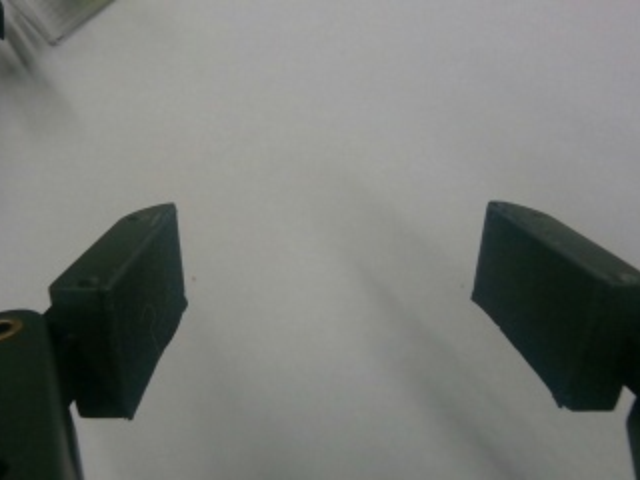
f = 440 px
Seen from the camera, the point at 59,225 lies at a depth of 0.225 metres.
Measured from the camera, the farther of the point at 113,361 and the point at 151,201 is the point at 151,201.
The point at 153,61 lies at roughly 0.263 metres from the camera.
